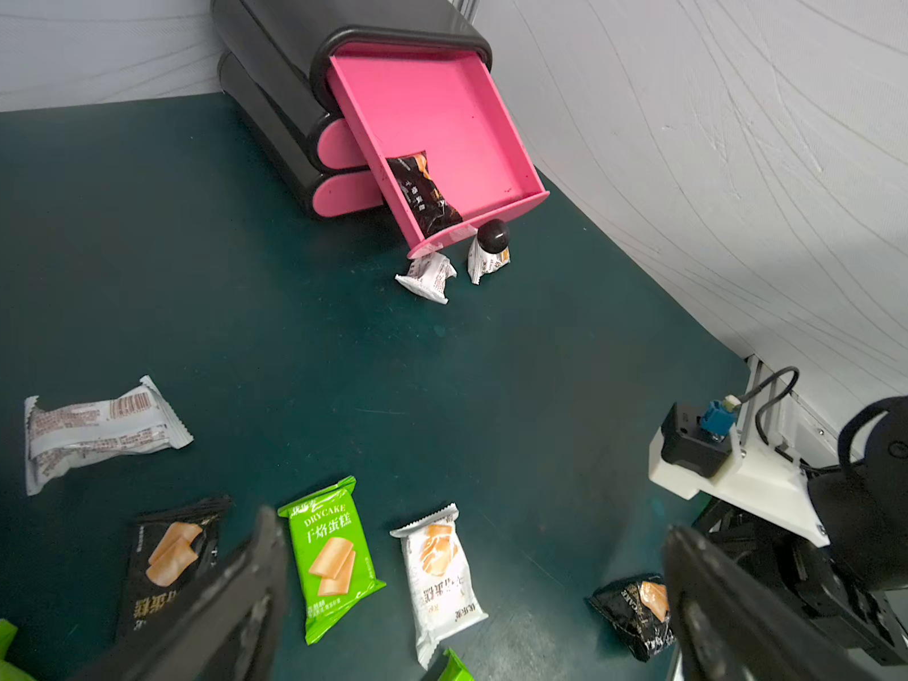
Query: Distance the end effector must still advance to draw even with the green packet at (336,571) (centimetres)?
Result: 9.4 cm
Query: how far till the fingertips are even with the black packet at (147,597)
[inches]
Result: 2.5 in
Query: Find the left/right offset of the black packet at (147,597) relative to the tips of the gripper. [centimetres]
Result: left 18.3 cm
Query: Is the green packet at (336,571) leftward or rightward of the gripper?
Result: left
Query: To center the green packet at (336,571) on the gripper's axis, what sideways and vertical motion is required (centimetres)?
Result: left 9.2 cm, down 15.7 cm
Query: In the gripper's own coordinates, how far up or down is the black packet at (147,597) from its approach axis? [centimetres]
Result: down 13.2 cm
